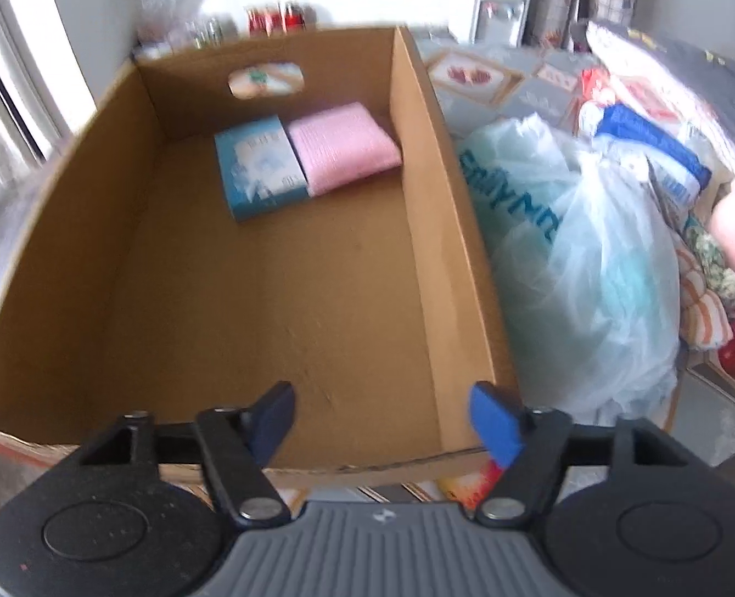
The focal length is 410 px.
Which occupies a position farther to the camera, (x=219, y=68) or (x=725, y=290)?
(x=219, y=68)

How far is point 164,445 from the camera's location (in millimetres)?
84

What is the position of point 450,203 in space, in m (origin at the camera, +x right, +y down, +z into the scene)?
(0.043, -0.049, 0.206)

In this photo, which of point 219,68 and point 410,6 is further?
point 410,6

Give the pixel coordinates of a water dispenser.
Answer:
(500, 2)

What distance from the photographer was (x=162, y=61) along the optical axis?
1.096 ft

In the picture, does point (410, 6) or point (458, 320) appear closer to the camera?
point (458, 320)

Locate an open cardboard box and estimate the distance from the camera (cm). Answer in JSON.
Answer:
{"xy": [450, 260], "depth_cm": 20.9}

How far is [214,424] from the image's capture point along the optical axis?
8.9cm

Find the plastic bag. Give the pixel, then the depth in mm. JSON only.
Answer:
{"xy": [588, 271], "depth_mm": 211}

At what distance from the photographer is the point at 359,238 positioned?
1.062 ft

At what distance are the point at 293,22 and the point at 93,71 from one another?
83.7 cm

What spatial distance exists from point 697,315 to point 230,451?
32.4cm

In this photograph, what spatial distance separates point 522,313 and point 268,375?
16.7cm

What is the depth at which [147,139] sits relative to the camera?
14.35 inches

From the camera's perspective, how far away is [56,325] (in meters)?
0.231

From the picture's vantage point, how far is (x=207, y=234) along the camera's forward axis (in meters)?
0.333

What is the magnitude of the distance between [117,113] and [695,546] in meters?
0.447

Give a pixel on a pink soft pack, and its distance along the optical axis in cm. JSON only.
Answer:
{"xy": [343, 147], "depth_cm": 34.2}

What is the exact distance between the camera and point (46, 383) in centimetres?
21.1

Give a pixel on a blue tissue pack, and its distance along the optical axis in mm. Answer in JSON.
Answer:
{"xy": [261, 169], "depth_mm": 346}

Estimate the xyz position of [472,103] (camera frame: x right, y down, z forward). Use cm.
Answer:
(12.1, -22.8, 43.3)
